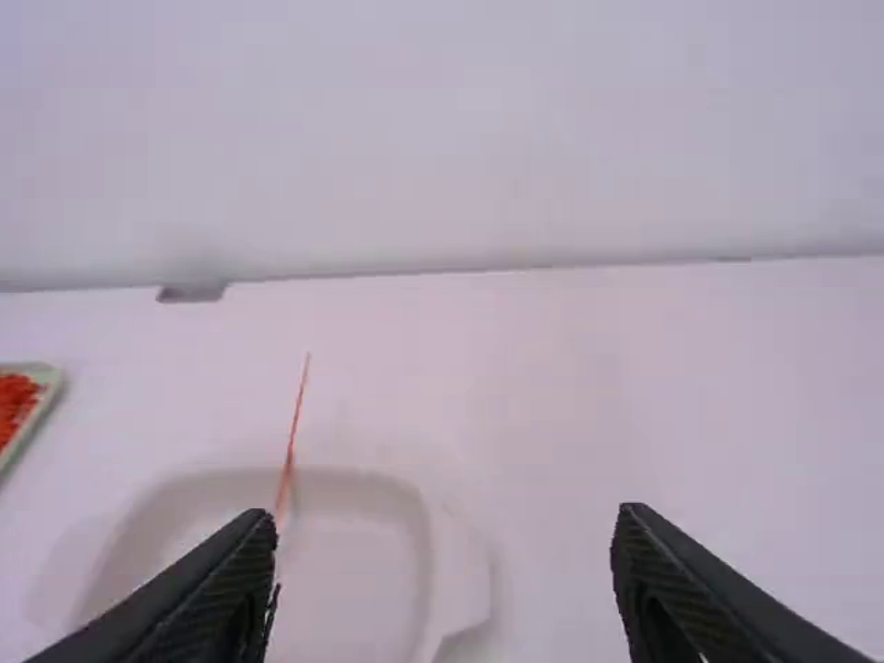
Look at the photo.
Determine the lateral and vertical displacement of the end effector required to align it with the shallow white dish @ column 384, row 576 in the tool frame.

The gripper should go 3.6 centimetres to the left and 19.0 centimetres down.

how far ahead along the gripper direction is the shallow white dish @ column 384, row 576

Something like 15.2 centimetres.

